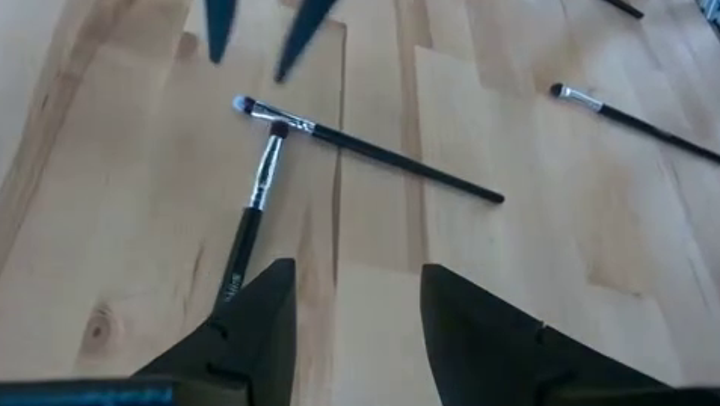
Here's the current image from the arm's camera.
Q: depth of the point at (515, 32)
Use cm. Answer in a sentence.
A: The point at (515, 32) sits about 35.1 centimeters away.
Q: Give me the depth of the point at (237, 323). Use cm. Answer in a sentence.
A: It's 7.3 centimeters away.
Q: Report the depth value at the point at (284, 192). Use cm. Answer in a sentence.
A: The depth is 21.0 centimeters.
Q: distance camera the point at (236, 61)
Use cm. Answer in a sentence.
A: It's 23.9 centimeters away.
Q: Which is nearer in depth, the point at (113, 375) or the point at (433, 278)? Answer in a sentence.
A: The point at (433, 278) is closer.
